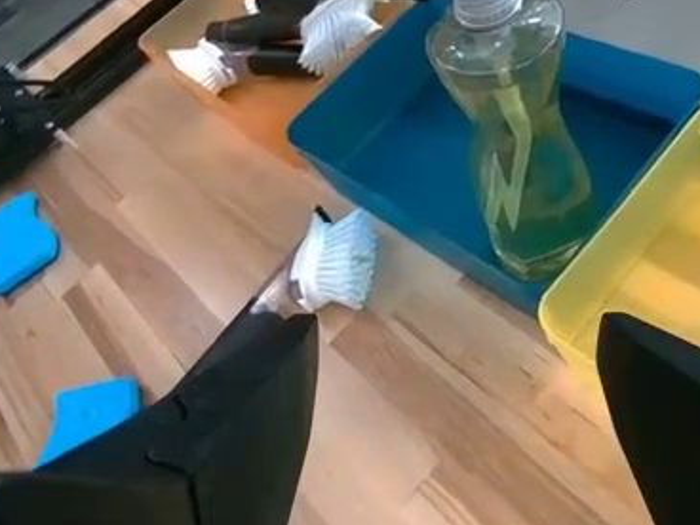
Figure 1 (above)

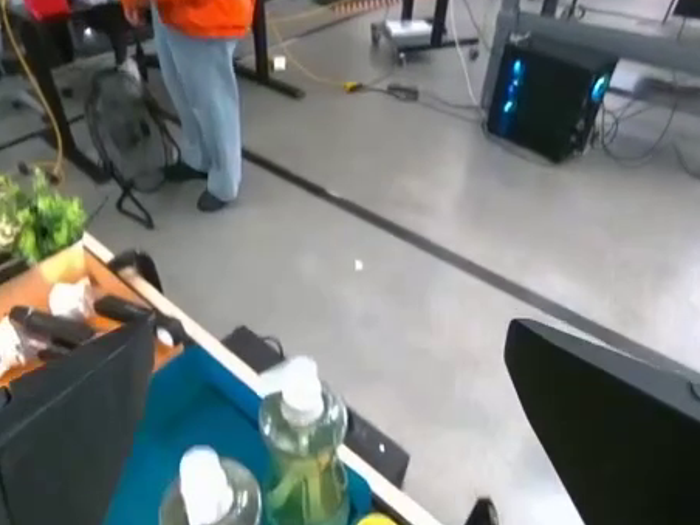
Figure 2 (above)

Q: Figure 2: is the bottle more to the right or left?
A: left
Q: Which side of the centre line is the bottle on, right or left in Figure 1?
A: right
